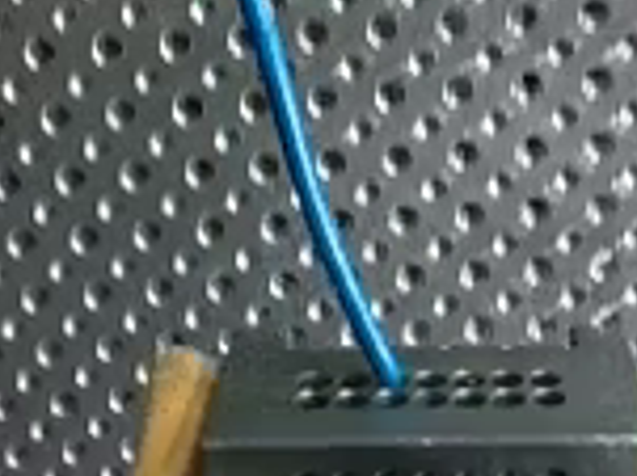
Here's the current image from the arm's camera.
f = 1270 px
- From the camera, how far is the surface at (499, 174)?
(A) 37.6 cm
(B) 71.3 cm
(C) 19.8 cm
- A
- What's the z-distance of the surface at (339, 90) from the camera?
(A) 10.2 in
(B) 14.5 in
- B
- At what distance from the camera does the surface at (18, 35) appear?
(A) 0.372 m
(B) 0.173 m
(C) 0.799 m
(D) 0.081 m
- A
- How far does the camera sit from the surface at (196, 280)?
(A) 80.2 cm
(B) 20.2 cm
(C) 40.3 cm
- C
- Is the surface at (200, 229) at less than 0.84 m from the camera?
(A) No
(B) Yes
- B
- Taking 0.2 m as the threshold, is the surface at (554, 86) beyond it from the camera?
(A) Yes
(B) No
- A
